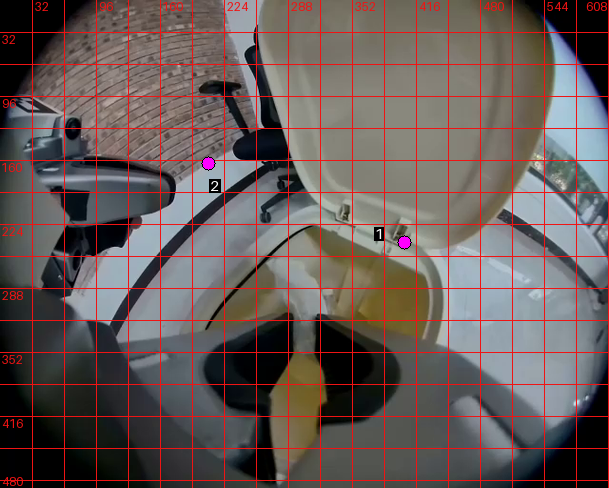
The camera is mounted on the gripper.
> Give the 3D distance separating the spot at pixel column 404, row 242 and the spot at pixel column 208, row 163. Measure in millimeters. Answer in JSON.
{"value_mm": 1300}
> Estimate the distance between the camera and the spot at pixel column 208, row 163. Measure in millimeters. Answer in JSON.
{"value_mm": 893}
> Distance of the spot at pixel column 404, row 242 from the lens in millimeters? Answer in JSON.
{"value_mm": 138}
